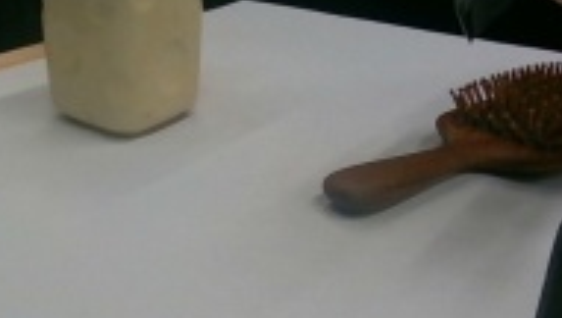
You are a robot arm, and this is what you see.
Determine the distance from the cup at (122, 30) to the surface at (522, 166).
23.7 cm
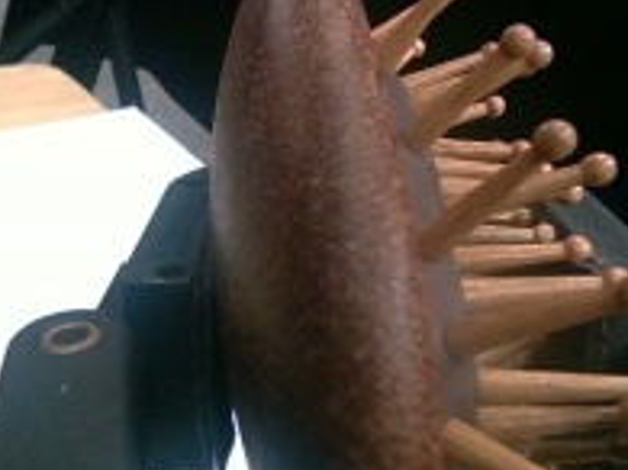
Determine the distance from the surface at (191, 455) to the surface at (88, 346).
1.8 cm
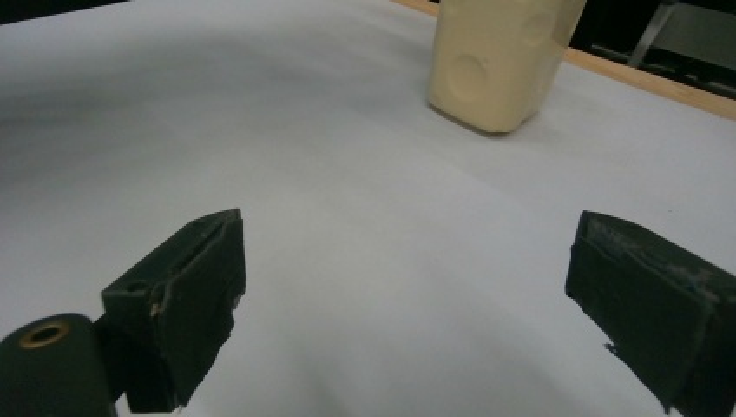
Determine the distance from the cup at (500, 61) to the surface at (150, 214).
24.2 cm
